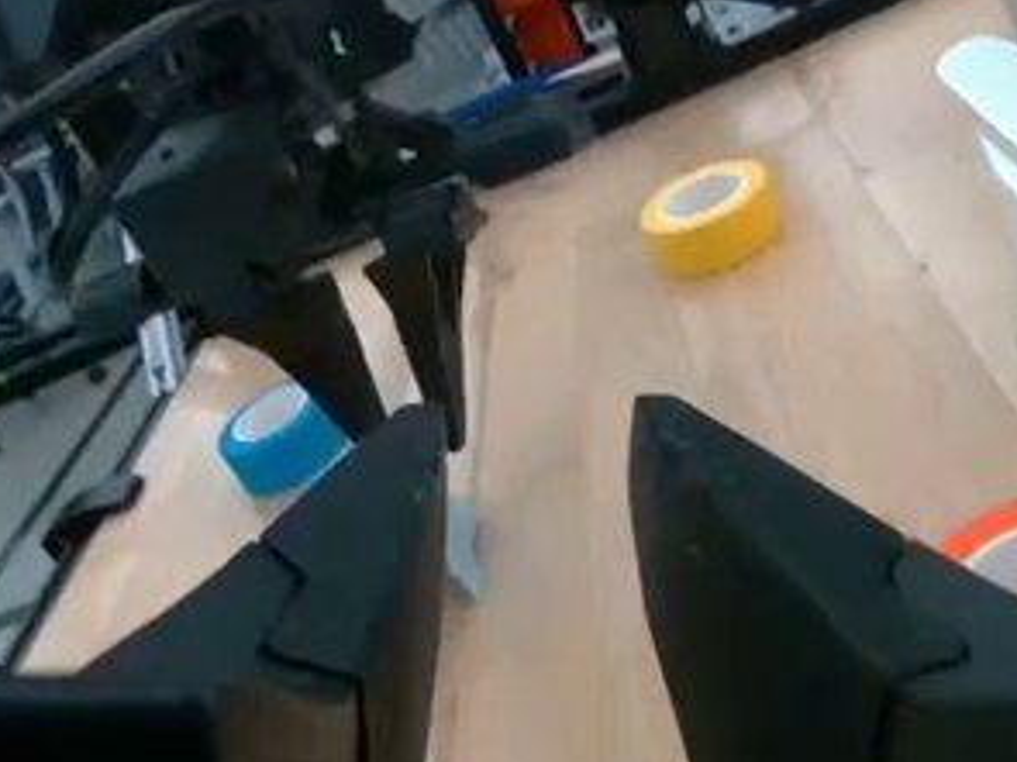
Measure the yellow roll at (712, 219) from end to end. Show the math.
True size ≈ 5.7 cm
Edge pixels: (651, 244), (772, 195)
Size in the image = √((772 - 651)² + (244 - 195)²) = 131 px
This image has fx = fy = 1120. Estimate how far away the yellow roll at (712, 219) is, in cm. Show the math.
Distance = focal length × true size / size in the image = 1120 × 5.7 / 131 = 48.7 cm
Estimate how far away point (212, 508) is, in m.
0.54
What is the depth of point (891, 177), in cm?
49.4
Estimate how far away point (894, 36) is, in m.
0.63
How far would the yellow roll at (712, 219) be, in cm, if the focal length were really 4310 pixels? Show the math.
Distance = focal length × true size / size in the image = 4310 × 5.7 / 131 = 187.5 cm
